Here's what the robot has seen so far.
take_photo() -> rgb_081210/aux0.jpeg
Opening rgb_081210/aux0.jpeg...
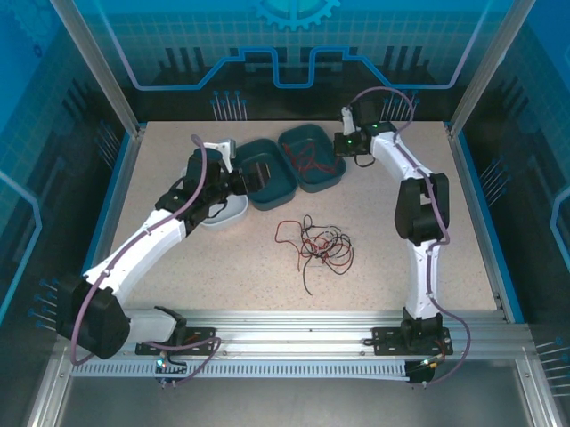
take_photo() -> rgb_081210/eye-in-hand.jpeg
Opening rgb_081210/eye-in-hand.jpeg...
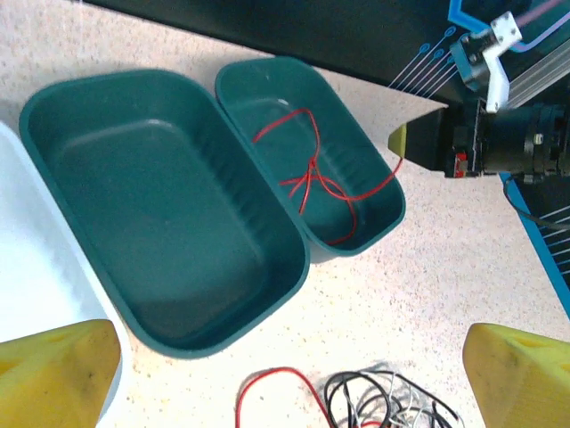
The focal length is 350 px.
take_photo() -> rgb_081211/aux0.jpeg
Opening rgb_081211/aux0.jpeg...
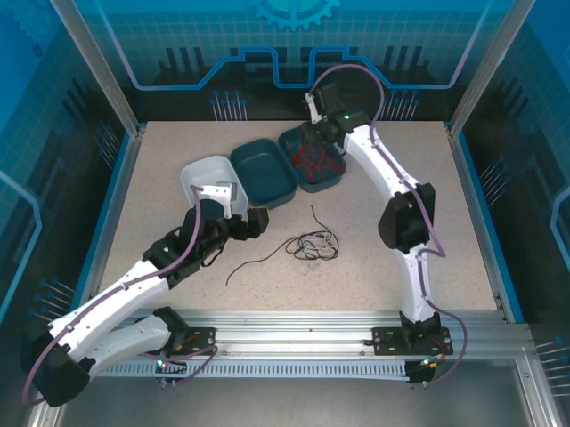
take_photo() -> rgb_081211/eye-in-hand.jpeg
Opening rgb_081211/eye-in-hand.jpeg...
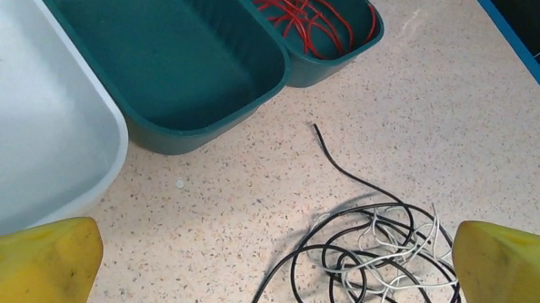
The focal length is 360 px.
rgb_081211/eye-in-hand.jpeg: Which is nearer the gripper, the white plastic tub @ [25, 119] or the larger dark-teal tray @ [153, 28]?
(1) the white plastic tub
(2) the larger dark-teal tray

1

